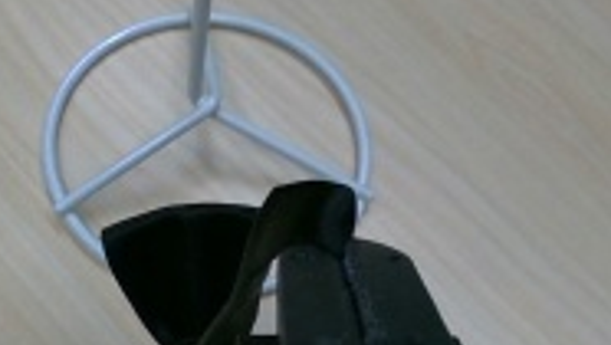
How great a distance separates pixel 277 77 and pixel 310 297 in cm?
24.6

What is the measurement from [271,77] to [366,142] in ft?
0.178

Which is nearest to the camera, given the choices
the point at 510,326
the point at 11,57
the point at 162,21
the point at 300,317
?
the point at 300,317

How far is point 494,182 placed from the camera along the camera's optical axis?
0.327 meters

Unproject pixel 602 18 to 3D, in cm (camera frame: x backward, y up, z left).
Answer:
(-39.6, 8.1, -15.7)

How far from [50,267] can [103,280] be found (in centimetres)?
2.1

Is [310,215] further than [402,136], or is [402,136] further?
[402,136]

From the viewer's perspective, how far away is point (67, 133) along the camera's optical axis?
29.8 cm

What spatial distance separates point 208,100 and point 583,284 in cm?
17.7

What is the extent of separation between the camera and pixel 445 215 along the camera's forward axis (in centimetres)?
31.2

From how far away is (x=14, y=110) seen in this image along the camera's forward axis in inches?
11.71

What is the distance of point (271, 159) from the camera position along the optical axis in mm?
309

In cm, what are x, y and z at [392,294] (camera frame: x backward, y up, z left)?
(-9.5, -1.6, -1.2)

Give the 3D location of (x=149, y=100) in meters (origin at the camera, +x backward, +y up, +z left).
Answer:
(-0.315, 0.031, 0.068)

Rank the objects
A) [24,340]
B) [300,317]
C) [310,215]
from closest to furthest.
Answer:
[300,317], [310,215], [24,340]

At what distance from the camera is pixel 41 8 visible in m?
0.327

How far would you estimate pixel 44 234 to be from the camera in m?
0.272

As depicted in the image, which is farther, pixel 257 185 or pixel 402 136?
pixel 402 136

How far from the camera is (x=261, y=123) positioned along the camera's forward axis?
1.049 ft

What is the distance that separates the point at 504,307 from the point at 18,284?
0.636 ft

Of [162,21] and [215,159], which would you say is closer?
[215,159]

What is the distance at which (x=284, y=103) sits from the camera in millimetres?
327

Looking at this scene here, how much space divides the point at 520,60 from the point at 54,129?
0.743ft
